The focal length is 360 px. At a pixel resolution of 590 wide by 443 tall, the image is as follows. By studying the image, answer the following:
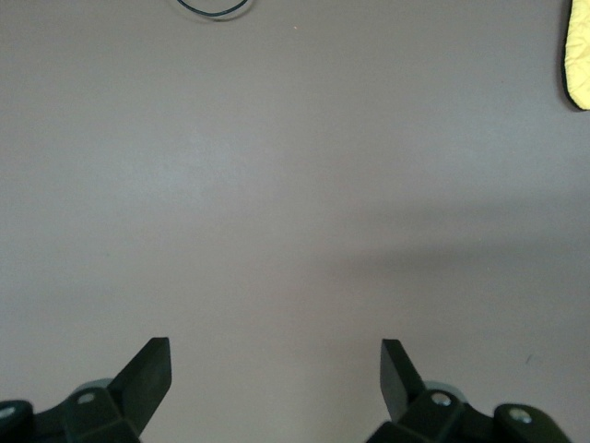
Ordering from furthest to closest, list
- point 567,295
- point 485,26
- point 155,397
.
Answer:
1. point 567,295
2. point 485,26
3. point 155,397

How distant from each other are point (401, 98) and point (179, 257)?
17.75 inches

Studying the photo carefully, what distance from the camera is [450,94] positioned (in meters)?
0.571

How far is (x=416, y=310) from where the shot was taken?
0.609 m

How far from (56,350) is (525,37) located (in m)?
0.945

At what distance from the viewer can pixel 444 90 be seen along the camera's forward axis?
570mm

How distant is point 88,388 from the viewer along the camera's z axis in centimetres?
12.1

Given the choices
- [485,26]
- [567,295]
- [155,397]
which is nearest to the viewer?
[155,397]

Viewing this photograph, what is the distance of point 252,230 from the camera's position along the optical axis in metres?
0.599

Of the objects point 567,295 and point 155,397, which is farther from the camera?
point 567,295

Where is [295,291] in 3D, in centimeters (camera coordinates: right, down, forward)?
(-0.4, 11.2, 60.9)

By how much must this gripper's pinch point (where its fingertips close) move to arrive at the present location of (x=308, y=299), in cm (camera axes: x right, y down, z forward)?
(2.8, 6.4, 44.6)

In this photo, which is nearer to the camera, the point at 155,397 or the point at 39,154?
the point at 155,397

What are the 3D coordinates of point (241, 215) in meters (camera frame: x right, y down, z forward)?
(-0.095, -0.017, 0.597)

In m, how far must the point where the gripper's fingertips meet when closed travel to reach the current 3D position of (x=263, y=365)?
0.497

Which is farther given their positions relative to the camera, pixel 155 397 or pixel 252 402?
pixel 252 402

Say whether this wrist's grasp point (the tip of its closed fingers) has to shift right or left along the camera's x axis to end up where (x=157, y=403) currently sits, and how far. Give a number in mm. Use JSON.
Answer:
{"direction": "left", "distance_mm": 44}

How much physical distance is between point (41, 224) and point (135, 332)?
245 mm

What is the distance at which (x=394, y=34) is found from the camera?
0.563 meters

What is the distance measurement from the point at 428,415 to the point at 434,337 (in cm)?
56.9

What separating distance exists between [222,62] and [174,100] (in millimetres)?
99

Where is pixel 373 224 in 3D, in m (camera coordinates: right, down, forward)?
(0.126, -0.001, 0.594)

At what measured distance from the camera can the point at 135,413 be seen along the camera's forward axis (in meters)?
0.123

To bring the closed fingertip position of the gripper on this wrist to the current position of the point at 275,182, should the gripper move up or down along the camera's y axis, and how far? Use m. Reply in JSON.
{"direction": "up", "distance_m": 0.133}

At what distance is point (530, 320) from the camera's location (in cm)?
60.8

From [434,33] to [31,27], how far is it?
645 millimetres

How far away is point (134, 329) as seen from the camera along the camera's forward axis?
2.041ft
